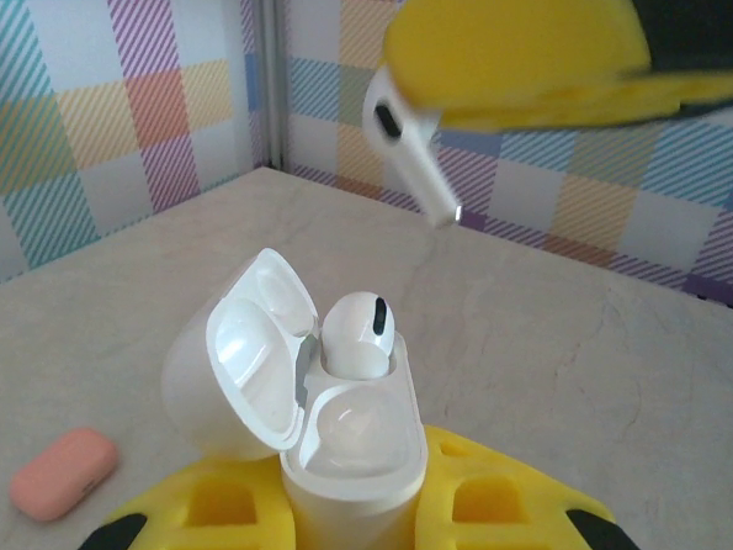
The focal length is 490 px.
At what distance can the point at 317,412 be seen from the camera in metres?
0.074

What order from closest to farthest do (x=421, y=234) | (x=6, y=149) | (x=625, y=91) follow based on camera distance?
(x=625, y=91) → (x=6, y=149) → (x=421, y=234)

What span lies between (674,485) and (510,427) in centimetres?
11.4

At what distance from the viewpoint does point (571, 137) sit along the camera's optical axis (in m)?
0.612

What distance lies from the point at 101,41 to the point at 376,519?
0.635 metres

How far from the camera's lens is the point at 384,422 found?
0.242 ft

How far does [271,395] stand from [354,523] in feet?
0.067

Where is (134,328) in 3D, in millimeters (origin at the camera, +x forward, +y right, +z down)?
(448, -219, 51)

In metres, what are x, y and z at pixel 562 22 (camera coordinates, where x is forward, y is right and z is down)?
(0.070, 0.028, -0.036)

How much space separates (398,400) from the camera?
0.257 feet

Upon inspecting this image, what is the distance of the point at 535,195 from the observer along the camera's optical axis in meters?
0.667

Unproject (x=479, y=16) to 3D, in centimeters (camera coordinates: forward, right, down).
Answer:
(7.5, 1.8, -4.0)

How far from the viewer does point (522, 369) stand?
43.1 centimetres

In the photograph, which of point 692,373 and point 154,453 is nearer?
point 154,453

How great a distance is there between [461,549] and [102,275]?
55.0 cm

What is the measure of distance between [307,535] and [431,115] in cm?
7.2

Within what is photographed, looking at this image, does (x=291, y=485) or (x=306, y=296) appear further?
(x=306, y=296)

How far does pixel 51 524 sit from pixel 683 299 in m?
0.612

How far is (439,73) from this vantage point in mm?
82

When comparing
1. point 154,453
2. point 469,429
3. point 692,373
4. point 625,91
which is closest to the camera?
point 625,91

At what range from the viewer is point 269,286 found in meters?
0.094

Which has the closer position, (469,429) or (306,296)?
(306,296)

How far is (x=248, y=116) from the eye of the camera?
30.78 inches
